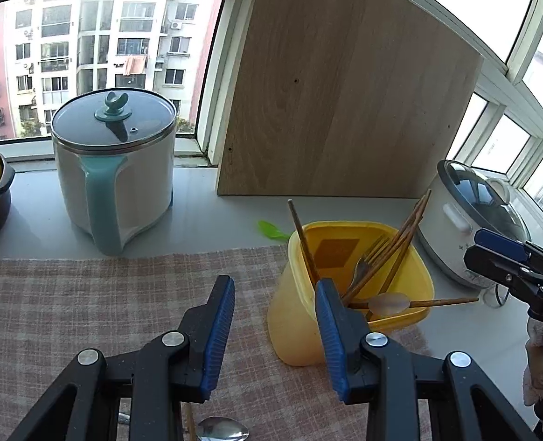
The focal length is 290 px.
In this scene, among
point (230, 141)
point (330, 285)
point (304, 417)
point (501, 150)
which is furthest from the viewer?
point (501, 150)

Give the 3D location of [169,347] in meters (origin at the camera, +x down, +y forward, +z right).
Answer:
(0.036, 0.073, -0.029)

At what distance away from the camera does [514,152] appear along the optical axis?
3.544 feet

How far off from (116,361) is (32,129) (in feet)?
1.831

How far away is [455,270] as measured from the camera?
0.452m

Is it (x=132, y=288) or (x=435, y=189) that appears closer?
(x=132, y=288)

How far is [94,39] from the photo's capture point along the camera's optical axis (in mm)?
331

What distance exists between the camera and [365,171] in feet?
1.813

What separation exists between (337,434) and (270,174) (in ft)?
1.313

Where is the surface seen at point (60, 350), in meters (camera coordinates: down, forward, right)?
(0.142, 0.225, -0.228)

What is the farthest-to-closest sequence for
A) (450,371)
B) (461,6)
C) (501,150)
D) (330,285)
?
(501,150) → (461,6) → (330,285) → (450,371)

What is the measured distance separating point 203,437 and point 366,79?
0.541 metres

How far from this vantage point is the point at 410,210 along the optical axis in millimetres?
623

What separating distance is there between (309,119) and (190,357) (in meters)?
0.427

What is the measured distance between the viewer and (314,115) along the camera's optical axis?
1.434 ft

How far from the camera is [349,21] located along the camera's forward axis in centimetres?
34.9

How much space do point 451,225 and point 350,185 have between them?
217mm

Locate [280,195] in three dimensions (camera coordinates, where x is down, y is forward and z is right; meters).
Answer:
(-0.045, 0.519, 0.016)

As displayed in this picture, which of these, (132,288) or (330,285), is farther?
(132,288)

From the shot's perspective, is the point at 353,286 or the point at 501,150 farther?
the point at 501,150

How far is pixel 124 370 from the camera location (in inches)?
2.64

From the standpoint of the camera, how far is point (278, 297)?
0.295 m

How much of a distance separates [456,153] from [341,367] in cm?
108.7
